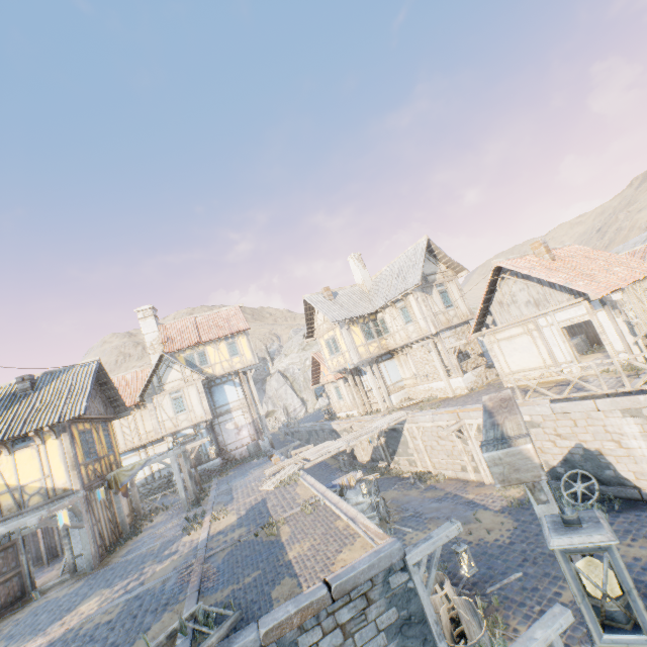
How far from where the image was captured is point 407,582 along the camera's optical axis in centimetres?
665

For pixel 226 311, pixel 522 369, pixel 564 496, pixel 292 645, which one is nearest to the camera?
pixel 292 645

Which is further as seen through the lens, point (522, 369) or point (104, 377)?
point (104, 377)

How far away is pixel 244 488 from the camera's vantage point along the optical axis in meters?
16.4

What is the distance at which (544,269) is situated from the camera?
14.4 m

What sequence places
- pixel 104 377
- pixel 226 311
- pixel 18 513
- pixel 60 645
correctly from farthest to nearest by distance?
pixel 226 311 > pixel 104 377 > pixel 18 513 > pixel 60 645

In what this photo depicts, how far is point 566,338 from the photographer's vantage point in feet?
46.5

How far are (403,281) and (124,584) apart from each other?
19.2 meters

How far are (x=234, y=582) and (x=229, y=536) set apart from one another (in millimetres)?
3235

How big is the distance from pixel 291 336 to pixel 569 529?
7526 cm

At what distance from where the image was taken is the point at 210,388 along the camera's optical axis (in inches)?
1037

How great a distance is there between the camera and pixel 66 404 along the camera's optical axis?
14.1 meters

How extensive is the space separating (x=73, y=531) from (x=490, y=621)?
14.9m

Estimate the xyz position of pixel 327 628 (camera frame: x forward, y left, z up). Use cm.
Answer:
(605, -7, -570)

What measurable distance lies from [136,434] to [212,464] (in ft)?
20.8

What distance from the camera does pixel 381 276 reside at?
2484 cm

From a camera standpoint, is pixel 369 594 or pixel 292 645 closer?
pixel 292 645

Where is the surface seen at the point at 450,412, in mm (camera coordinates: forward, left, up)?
(15945, -6254, -4410)

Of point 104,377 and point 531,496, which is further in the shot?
point 104,377

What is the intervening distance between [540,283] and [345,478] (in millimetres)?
11950

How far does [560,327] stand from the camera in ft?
46.6

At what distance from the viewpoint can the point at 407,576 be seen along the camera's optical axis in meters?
6.68

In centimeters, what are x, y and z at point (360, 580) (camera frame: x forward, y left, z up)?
(637, -73, -507)
